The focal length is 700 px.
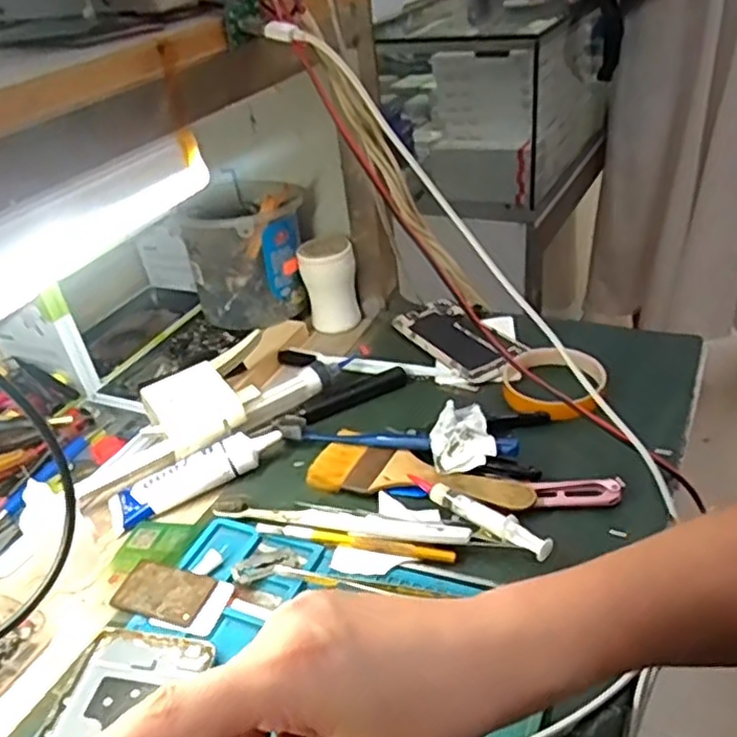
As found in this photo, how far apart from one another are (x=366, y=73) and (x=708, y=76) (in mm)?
1076

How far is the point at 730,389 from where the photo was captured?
1.73 m

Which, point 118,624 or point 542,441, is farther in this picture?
point 542,441

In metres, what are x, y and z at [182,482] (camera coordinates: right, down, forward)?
(-0.137, 0.085, 0.511)

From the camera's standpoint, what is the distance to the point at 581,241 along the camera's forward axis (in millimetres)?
1792

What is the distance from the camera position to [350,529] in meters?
0.46

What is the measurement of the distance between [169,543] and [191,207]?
36.6 cm

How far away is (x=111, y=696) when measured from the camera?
37.5 cm

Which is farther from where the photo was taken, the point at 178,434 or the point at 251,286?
the point at 251,286

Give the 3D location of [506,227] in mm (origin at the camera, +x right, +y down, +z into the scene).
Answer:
(245, -248, 1264)

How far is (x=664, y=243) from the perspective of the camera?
1597mm

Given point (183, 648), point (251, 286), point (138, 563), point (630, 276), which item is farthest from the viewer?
point (630, 276)

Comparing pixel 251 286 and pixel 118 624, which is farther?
pixel 251 286

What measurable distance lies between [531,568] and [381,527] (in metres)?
0.10

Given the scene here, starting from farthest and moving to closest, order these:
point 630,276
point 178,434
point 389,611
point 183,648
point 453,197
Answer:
point 630,276 > point 453,197 > point 178,434 > point 183,648 > point 389,611

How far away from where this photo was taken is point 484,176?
4.071 feet

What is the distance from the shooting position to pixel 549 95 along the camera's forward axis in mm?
1256

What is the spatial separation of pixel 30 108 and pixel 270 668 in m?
0.27

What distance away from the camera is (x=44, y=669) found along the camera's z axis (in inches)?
16.10

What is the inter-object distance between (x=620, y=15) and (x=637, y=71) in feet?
0.36

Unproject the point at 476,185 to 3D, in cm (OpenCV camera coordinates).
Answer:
(19.0, -31.8, 125.3)

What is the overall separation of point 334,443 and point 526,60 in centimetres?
85.3

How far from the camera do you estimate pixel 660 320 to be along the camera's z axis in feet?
5.72
